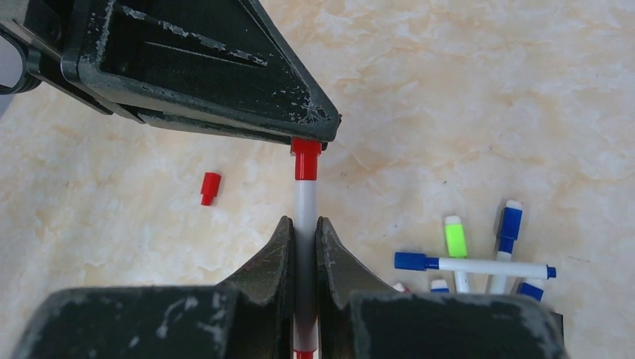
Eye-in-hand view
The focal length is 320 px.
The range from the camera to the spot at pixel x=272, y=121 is 11.6 centimetres.
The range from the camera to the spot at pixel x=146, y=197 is 36.0 centimetres.
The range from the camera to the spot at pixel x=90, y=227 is 37.2 centimetres.
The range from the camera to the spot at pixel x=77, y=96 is 11.4 centimetres.
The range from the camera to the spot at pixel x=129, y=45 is 10.1 centimetres.
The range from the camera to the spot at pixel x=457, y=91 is 28.9 centimetres.
